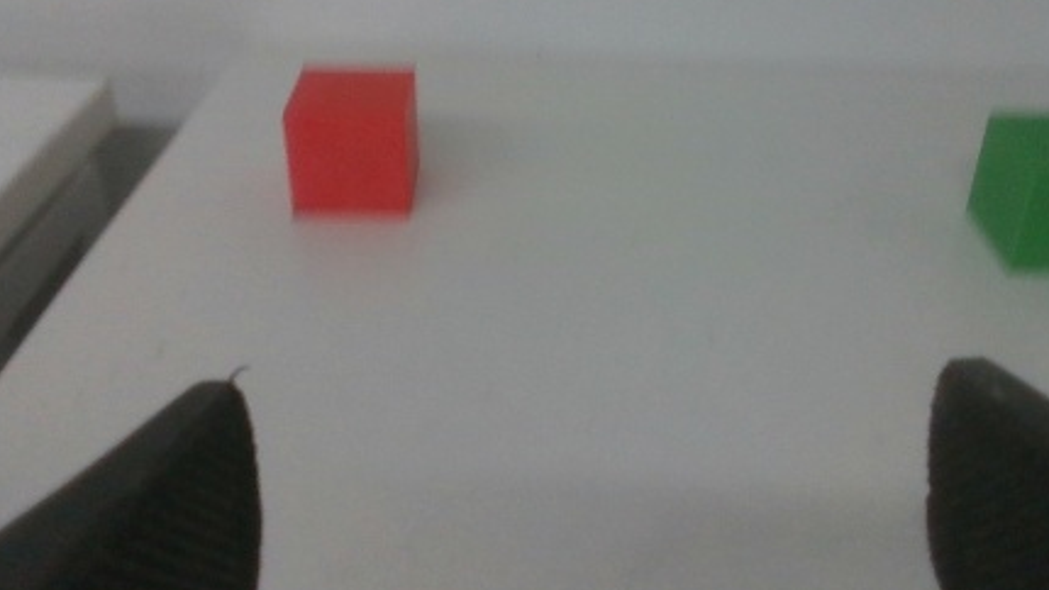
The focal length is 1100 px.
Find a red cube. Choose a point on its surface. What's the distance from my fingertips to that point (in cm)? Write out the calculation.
Where the fingertips would meet: at (591, 456), depth: about 11.9 cm
Red cube: at (352, 157), depth: about 47.7 cm
Ahead = object depth - fingertip depth = 47.7 - 11.9 = 35.8 cm
Right of the fingertips: about -9.1 cm
Down from the fingertips: about -3.6 cm
Total distance = sqrt(ahead^2 + right^2 + down^2) = sqrt(35.8^2 + (-9.1)^2 + (-3.6)^2) = 37.1 cm
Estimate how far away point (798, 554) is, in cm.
33.0
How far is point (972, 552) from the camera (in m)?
0.108
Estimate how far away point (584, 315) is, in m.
0.433
